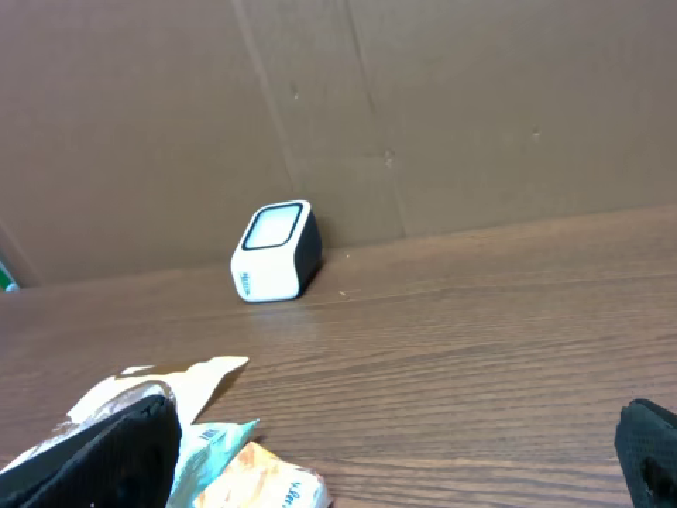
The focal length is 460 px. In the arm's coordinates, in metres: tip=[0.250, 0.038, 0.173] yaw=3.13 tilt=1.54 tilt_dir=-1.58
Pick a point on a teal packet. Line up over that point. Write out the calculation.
Teal packet: at (213, 442)
Going straight down, the gripper lands: below the picture
Offset right in the picture: about -0.183 m
Offset up in the picture: about 0.172 m
Picture right, in the arm's axes = (cos(yaw), sin(yaw)) = (cos(3.13), sin(3.13)) = (-1.000, 0.012)
Picture up, in the arm's axes = (-sin(yaw), cos(yaw)) = (-0.012, -1.000)
Move = offset right * picture right + offset up * picture up = -0.183 * (-1.000, 0.012) + 0.172 * (-0.012, -1.000) = (0.181, -0.174) m
Goal = tip + move = (0.250, 0.038) + (0.181, -0.174) = (0.431, -0.136) m
Distance to move = sqrt(0.181^2 + (-0.174)^2) = 0.251 m
Lined up before moving (within 0.02 m)? 0.251 >= 0.02, so no
